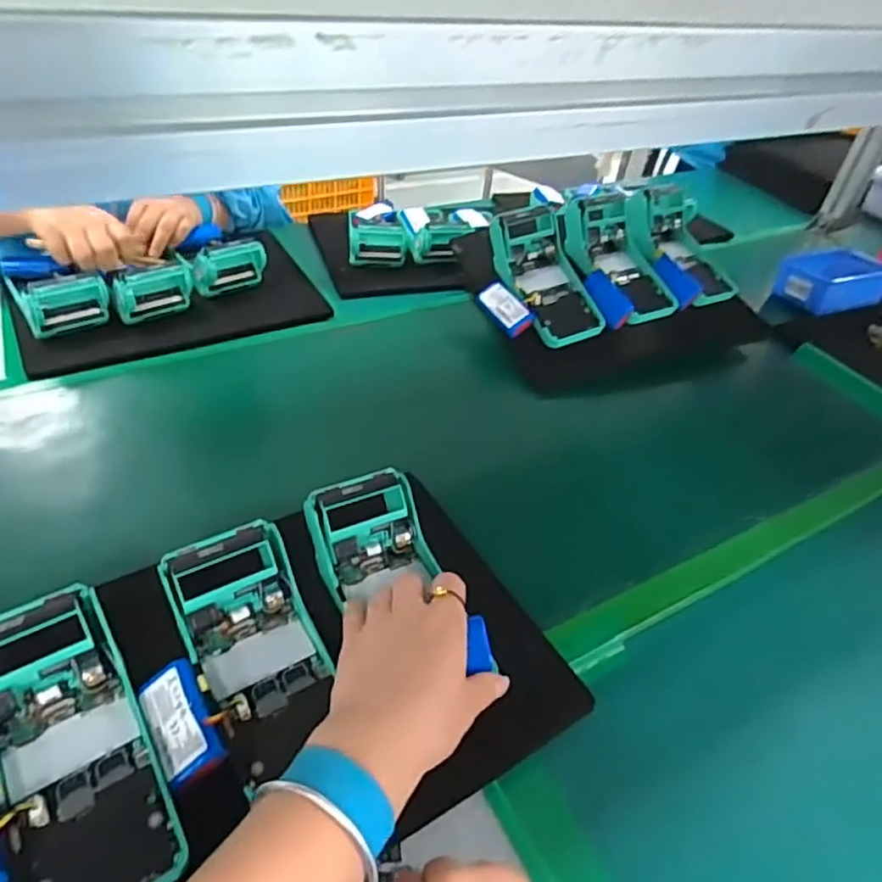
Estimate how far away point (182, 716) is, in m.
0.364
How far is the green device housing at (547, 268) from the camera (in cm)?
74.6
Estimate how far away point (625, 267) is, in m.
0.712
